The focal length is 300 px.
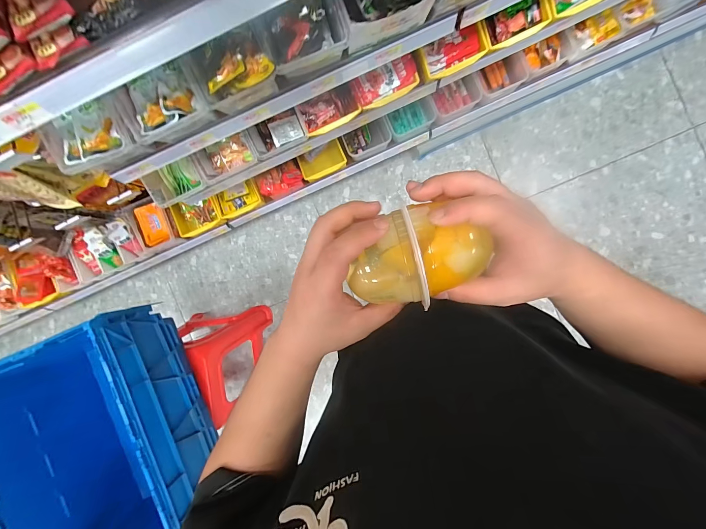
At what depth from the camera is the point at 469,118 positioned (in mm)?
1231

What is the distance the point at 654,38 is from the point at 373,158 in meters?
1.133

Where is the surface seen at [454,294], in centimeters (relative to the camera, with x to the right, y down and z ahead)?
(8.5, 2.5, 25.3)

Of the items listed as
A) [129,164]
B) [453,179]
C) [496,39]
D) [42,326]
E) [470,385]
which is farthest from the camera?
[42,326]

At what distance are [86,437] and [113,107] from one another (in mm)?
930

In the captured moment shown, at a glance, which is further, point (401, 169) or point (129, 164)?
point (401, 169)

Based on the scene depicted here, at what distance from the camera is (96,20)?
427 mm

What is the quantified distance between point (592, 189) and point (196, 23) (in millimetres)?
1504

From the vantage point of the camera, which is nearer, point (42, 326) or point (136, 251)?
point (136, 251)

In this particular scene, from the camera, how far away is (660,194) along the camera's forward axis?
1262 mm

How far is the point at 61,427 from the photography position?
85.3 cm

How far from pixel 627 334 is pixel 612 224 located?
4.424 feet

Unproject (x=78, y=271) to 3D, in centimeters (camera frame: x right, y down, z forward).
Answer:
(-114.9, 2.9, 126.4)

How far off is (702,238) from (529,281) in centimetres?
166.4

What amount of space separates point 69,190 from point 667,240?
2201mm

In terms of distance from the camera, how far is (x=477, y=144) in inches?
52.67

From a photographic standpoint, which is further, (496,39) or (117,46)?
(496,39)

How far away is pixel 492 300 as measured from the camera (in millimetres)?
246

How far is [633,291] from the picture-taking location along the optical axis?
255 mm

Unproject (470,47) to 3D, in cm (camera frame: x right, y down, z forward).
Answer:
(32.9, -61.0, 84.9)

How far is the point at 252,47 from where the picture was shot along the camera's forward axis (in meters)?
0.598

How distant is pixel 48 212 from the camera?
40.51 inches

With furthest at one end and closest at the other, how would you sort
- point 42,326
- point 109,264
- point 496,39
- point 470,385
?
point 42,326, point 109,264, point 496,39, point 470,385
